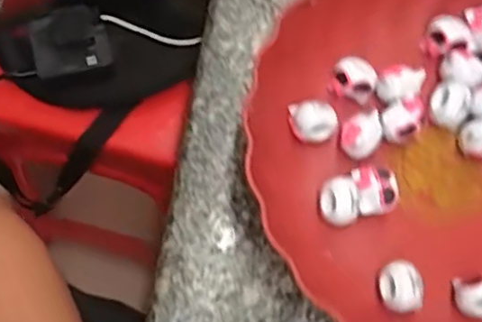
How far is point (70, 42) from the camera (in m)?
0.582
